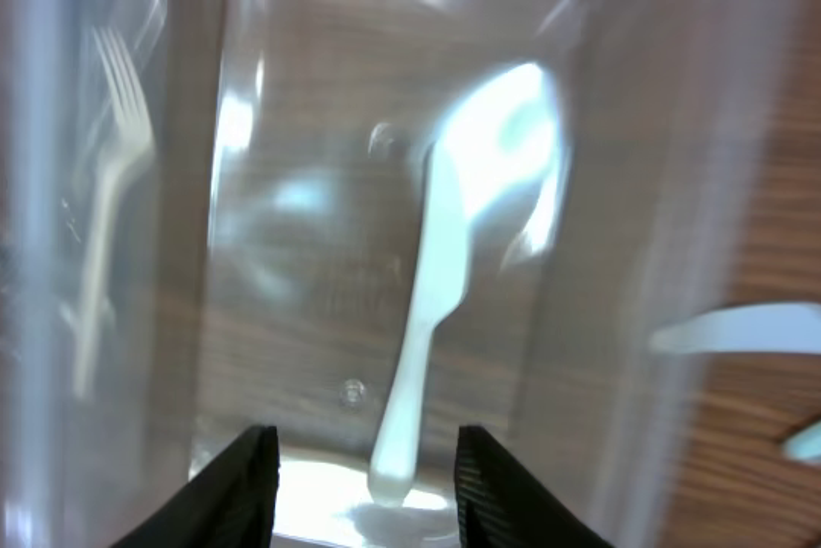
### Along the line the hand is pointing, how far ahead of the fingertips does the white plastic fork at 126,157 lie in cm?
15.8 cm

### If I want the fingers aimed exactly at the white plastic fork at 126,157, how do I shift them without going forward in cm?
10.8 cm left; 2.5 cm up

